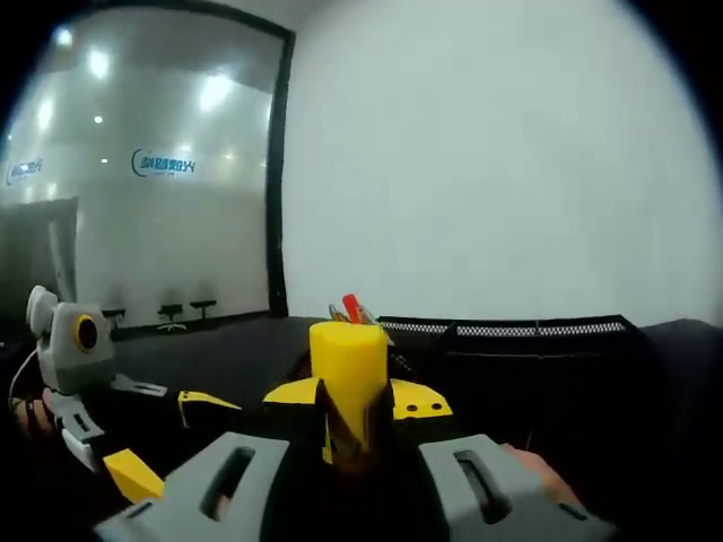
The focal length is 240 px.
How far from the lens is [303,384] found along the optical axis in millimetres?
97

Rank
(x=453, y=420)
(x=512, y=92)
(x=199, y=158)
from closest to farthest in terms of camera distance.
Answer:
(x=453, y=420) < (x=512, y=92) < (x=199, y=158)

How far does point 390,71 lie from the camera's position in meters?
0.52

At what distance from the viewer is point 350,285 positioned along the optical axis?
641 mm

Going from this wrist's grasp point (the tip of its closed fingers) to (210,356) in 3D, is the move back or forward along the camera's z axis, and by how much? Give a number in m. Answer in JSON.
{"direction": "forward", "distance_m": 0.244}

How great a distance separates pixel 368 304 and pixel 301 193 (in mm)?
443

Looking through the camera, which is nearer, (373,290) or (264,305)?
(373,290)

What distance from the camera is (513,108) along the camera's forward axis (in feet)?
1.11

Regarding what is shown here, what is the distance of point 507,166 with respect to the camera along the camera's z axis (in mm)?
373

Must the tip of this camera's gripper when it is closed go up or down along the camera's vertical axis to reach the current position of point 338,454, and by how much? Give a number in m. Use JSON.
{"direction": "down", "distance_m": 0.030}

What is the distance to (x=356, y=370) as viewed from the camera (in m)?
0.09

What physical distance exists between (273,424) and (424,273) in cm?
47.7

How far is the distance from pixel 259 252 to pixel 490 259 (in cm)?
72.5

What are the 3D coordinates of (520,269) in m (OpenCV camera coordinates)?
(0.304, -0.001, 0.378)

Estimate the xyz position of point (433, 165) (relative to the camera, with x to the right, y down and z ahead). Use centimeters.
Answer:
(16.4, -23.2, 47.7)

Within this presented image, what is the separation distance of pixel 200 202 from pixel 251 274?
0.31 metres

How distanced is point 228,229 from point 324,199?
345 millimetres

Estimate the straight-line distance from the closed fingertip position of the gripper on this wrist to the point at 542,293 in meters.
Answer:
0.40

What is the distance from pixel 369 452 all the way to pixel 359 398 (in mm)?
29

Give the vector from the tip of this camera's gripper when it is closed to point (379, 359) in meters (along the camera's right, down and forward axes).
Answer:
(-0.003, -0.016, -0.028)

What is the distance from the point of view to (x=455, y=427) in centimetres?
6.0

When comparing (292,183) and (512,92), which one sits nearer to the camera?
(512,92)

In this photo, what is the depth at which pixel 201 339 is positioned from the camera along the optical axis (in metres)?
0.48

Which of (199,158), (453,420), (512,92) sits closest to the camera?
(453,420)

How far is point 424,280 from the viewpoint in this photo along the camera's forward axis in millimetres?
507

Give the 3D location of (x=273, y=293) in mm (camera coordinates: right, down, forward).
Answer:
(-306, 83, 823)
